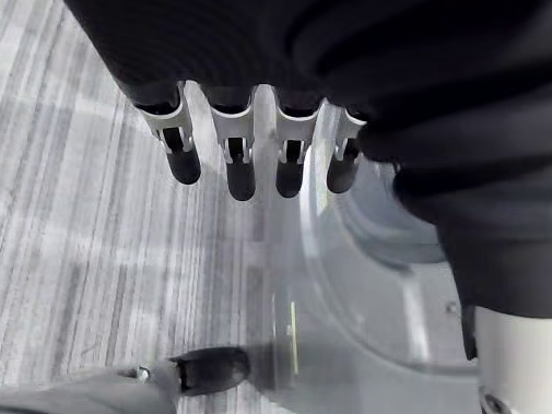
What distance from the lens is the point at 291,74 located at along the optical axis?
0.076m

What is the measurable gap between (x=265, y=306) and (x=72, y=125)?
486mm

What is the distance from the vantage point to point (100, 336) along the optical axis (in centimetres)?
52.2

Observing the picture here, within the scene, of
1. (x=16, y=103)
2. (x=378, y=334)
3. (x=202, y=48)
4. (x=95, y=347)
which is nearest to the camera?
(x=202, y=48)

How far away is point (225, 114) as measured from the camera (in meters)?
0.130

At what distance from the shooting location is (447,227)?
0.070 m

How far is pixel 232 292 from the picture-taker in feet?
1.906

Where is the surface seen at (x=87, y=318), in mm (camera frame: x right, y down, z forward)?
(-292, 175, 531)

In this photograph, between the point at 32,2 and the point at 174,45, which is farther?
the point at 32,2

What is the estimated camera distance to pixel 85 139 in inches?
25.72

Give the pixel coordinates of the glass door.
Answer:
(375, 292)

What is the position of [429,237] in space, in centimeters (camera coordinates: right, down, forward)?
(8.6, 1.7, 17.7)

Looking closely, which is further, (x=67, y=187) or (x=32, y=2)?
(x=32, y=2)

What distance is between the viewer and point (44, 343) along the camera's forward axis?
0.509 m

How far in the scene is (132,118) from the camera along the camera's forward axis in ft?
2.251

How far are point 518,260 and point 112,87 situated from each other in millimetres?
781

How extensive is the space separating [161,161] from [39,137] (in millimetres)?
205

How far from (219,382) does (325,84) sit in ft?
1.773
